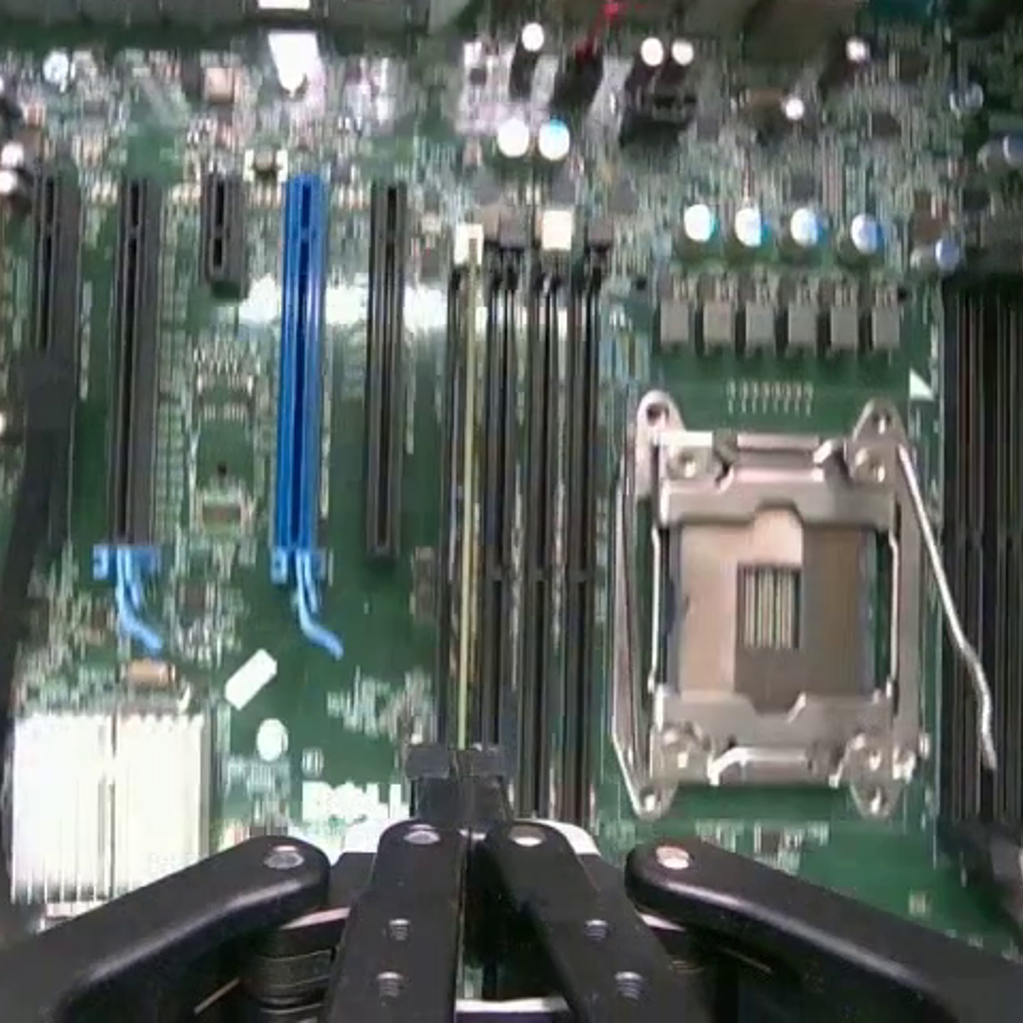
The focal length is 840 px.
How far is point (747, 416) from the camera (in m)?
0.208
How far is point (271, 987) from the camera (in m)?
0.095
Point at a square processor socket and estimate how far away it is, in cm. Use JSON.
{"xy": [776, 676], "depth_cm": 20.3}
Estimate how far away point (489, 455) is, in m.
0.205
